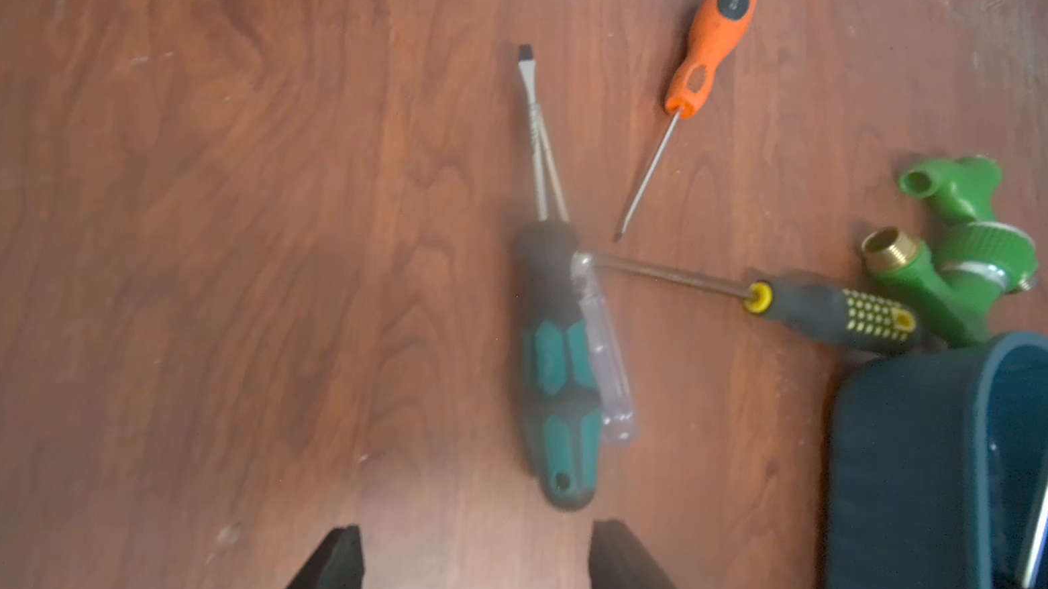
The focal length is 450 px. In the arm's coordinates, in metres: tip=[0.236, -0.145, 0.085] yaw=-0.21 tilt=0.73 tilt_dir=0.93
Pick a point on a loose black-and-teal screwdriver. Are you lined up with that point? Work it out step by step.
Loose black-and-teal screwdriver: pixel (558, 371)
Going straight down, the gripper lands at: (409, 461)
Error right in the picture ≈ 0.049 m
Error up in the picture ≈ 0.031 m
Picture right, in the arm's axes = (cos(yaw), sin(yaw)) = (cos(-0.21), sin(-0.21)) = (0.978, -0.208)
Picture up, in the arm's axes = (-sin(yaw), cos(yaw)) = (0.208, 0.978)
Move = error right × picture right + error up × picture up = 0.049 × (0.978, -0.208) + 0.031 × (0.208, 0.978) = (0.054, 0.020) m
Goal = tip + move = (0.236, -0.145) + (0.054, 0.020) = (0.290, -0.125) m
Distance to move = √(0.054² + 0.020²) = 0.058 m
Lined up (within 0.02 m)? 0.058 ≥ 0.02, so no
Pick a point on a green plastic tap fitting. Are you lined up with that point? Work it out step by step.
Green plastic tap fitting: pixel (955, 257)
Going straight down, the gripper lands at: (409, 461)
Error right in the picture ≈ 0.327 m
Error up in the picture ≈ 0.092 m
Picture right, in the arm's axes = (cos(yaw), sin(yaw)) = (cos(-0.21), sin(-0.21)) = (0.978, -0.208)
Picture up, in the arm's axes = (-sin(yaw), cos(yaw)) = (0.208, 0.978)
Move = error right × picture right + error up × picture up = 0.327 × (0.978, -0.208) + 0.092 × (0.208, 0.978) = (0.339, 0.022) m
Goal = tip + move = (0.236, -0.145) + (0.339, 0.022) = (0.575, -0.123) m
Distance to move = √(0.339² + 0.022²) = 0.340 m
Lined up (within 0.02 m)? 0.340 ≥ 0.02, so no
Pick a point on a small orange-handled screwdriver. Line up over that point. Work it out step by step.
Small orange-handled screwdriver: pixel (711, 41)
Going straight down, the gripper lands at: (409, 461)
Error right in the picture ≈ 0.144 m
Error up in the picture ≈ 0.183 m
Picture right, in the arm's axes = (cos(yaw), sin(yaw)) = (cos(-0.21), sin(-0.21)) = (0.978, -0.208)
Picture up, in the arm's axes = (-sin(yaw), cos(yaw)) = (0.208, 0.978)
Move = error right × picture right + error up × picture up = 0.144 × (0.978, -0.208) + 0.183 × (0.208, 0.978) = (0.179, 0.149) m
Goal = tip + move = (0.236, -0.145) + (0.179, 0.149) = (0.415, 0.004) m
Distance to move = √(0.179² + 0.149²) = 0.233 m
Lined up to begin with (within 0.02 m)? 0.233 ≥ 0.02, so no
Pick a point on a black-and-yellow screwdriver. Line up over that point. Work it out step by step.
Black-and-yellow screwdriver: pixel (835, 312)
Going straight down, the gripper lands at: (409, 461)
Error right in the picture ≈ 0.204 m
Error up in the picture ≈ 0.056 m
Picture right, in the arm's axes = (cos(yaw), sin(yaw)) = (cos(-0.21), sin(-0.21)) = (0.978, -0.208)
Picture up, in the arm's axes = (-sin(yaw), cos(yaw)) = (0.208, 0.978)
Move = error right × picture right + error up × picture up = 0.204 × (0.978, -0.208) + 0.056 × (0.208, 0.978) = (0.211, 0.012) m
Goal = tip + move = (0.236, -0.145) + (0.211, 0.012) = (0.447, -0.133) m
Distance to move = √(0.211² + 0.012²) = 0.211 m
Lined up to begin with (within 0.02 m)? 0.211 ≥ 0.02, so no
